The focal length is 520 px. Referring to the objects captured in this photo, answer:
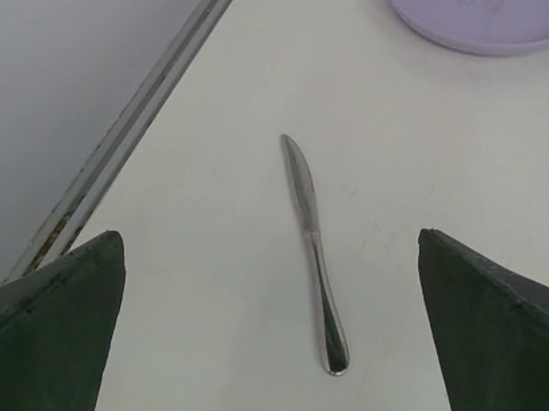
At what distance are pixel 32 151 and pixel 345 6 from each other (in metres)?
0.317

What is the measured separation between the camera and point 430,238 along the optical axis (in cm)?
13.9

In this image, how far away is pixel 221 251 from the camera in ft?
1.201

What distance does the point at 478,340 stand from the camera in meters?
0.107

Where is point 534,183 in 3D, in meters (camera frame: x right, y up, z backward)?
(0.190, 0.016, -0.375)

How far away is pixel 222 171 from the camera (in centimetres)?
40.3

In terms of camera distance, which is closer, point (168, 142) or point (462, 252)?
point (462, 252)

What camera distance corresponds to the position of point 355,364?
0.317 m

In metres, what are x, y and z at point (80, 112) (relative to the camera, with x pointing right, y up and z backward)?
(-0.168, 0.081, -0.448)

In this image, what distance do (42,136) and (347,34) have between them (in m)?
0.283

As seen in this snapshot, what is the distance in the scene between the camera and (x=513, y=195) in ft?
1.220

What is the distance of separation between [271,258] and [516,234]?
168mm

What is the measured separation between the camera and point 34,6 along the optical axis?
37.0 centimetres

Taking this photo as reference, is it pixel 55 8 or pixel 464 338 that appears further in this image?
pixel 55 8

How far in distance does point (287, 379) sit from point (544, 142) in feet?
0.865

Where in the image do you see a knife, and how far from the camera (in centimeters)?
[313, 242], 36.2 centimeters

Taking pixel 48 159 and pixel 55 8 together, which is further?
pixel 48 159

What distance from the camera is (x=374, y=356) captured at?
12.54 inches
